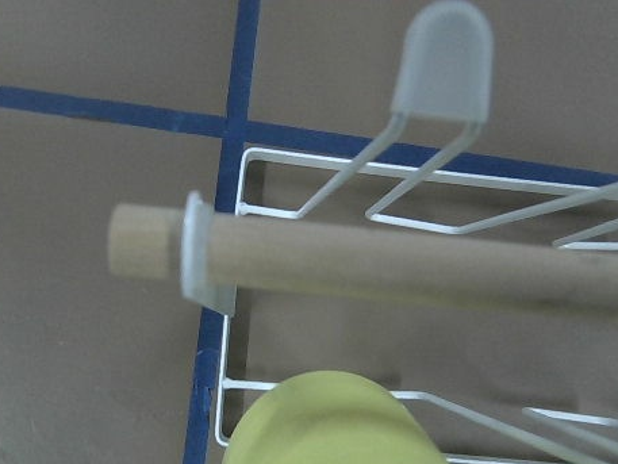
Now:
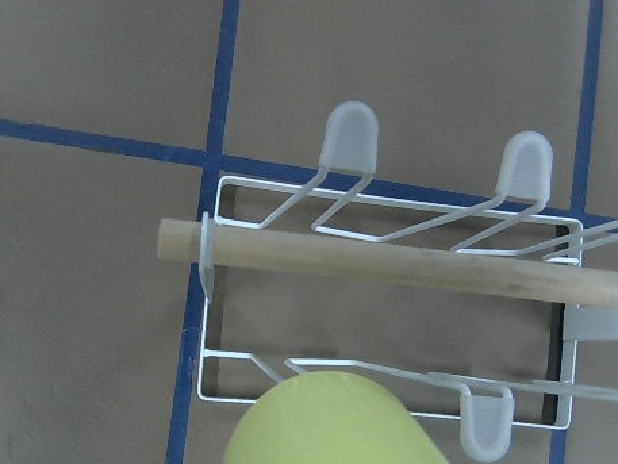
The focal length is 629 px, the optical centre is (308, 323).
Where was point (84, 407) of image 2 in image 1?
[71, 453]
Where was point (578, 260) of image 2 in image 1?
out of view
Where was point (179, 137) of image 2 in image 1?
[190, 99]
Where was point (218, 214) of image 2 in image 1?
[241, 199]
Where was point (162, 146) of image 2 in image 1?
[169, 112]
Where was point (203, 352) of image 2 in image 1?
[223, 382]
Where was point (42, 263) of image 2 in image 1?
[16, 266]
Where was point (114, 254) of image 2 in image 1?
[107, 255]
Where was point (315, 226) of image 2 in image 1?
[371, 214]
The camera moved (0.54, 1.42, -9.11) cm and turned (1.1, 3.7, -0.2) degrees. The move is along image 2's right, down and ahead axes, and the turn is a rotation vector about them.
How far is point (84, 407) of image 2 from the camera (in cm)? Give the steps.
Same point in image 1: (71, 453)
Lens distortion: small
With the camera's turn undone = (71, 453) rotated by (-1.1, -3.7, 0.2) degrees = (22, 468)
Disparity in x = 22 - 84 = -62 px
Pixels from centre = 22 - 308 = -286 px
Depth = (focal length * move right - pixels from centre * move ahead) / disparity = (629 * 0.54 - (-286) * (-9.11)) / (-62) = (339.66 - 2605.46) / (-62) = -2265.8 / (-62) = 36.5 cm
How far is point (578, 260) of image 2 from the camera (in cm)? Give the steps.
Same point in image 1: out of view, so can't triangulate
Estimated depth ~ 39.6 cm
